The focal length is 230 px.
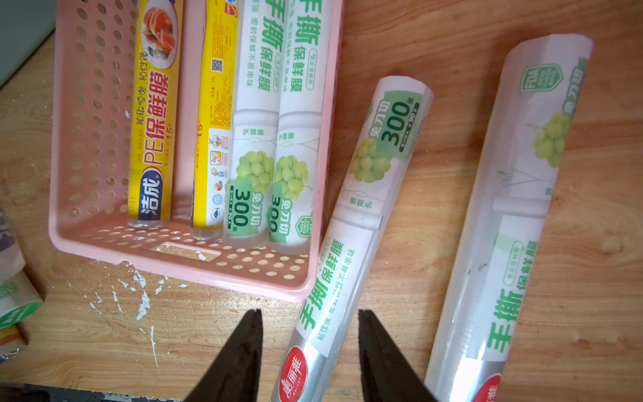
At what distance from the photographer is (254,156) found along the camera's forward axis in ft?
0.670

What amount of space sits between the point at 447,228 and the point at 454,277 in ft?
0.145

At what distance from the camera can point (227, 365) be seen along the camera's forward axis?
0.217ft

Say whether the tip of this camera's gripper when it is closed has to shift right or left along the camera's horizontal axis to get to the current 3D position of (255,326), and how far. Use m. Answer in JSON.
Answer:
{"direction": "left", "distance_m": 0.023}

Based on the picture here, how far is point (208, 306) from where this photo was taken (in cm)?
27.5

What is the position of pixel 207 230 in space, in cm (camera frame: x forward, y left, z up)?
(22.4, 10.8, -3.1)

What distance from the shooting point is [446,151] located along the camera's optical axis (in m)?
0.215

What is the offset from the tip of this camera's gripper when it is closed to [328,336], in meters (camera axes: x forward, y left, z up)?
(0.101, -0.011, -0.063)

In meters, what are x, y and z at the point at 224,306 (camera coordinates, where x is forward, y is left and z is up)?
(0.270, 0.109, -0.122)

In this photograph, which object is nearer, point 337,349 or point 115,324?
point 337,349

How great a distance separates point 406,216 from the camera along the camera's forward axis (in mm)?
224

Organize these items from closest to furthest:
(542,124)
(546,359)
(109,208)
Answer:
(542,124), (546,359), (109,208)

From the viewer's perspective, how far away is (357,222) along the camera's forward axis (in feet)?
0.611

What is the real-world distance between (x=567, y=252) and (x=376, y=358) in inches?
9.39

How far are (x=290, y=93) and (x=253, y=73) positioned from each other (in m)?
0.039

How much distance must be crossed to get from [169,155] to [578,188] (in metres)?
0.400

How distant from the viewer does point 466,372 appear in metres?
0.176

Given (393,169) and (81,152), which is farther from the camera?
(81,152)

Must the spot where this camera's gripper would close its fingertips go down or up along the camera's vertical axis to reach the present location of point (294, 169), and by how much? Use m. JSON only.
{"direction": "up", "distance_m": 0.073}

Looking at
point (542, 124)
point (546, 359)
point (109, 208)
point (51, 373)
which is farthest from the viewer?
point (51, 373)

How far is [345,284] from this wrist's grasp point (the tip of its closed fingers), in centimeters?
10.1

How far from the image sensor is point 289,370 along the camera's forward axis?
209 mm

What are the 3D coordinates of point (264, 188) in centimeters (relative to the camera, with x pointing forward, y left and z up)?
(21.2, 4.7, 0.8)

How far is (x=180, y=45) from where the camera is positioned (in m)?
0.256

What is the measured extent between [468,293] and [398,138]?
5.05 inches

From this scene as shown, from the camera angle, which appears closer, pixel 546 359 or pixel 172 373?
pixel 546 359

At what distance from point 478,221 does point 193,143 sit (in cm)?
30.0
